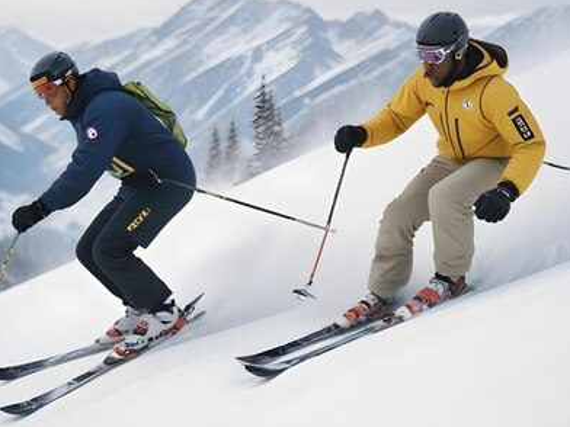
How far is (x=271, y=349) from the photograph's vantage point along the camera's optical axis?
4.61 m

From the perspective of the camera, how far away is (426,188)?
4969 mm

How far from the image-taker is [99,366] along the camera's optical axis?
5.47m

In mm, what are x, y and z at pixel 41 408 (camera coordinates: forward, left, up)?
(4974, 1615, -1297)

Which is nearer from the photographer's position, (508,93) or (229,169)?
(508,93)

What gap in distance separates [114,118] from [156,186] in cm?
67

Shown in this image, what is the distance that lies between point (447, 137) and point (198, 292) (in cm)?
296

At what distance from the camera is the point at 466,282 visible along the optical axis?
5076mm

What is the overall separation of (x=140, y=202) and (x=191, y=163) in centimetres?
52

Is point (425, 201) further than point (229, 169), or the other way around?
point (229, 169)

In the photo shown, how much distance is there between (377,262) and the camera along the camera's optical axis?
5020 mm

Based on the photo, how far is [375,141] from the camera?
5.23m

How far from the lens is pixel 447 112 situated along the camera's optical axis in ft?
15.6

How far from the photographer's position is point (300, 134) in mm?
56273

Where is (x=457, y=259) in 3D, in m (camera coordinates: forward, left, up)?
(4.67, -1.06, -0.28)

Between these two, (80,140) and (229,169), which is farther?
(229,169)

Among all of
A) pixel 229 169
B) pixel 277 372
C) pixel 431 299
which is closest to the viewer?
pixel 277 372

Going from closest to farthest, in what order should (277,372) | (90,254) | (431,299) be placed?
(277,372) → (431,299) → (90,254)

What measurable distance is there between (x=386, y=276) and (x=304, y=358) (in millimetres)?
1112

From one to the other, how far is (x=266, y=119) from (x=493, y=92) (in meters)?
29.2

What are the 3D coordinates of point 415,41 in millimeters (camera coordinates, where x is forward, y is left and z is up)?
(4558, -784, 1039)

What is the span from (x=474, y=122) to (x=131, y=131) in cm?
236

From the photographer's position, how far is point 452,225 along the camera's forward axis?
458cm
